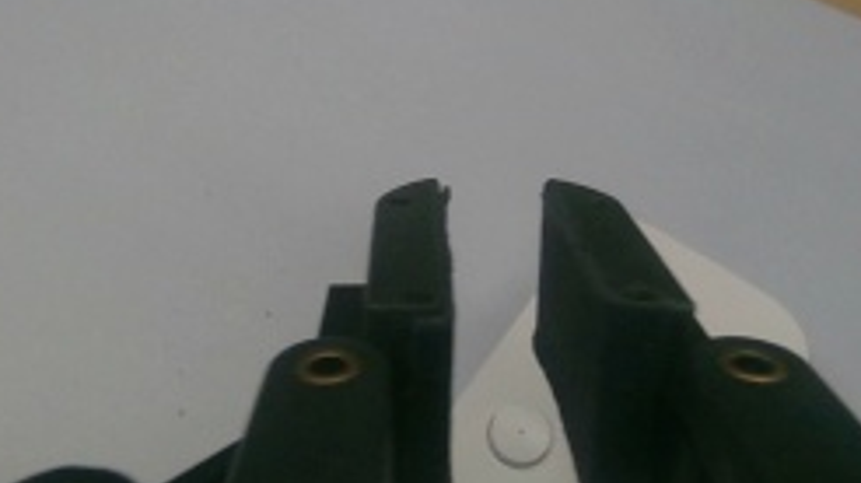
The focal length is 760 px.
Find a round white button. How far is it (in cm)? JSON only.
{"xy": [519, 432], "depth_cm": 17.3}
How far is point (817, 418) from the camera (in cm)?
6.2
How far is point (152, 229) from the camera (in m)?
0.24
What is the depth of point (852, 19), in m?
0.31
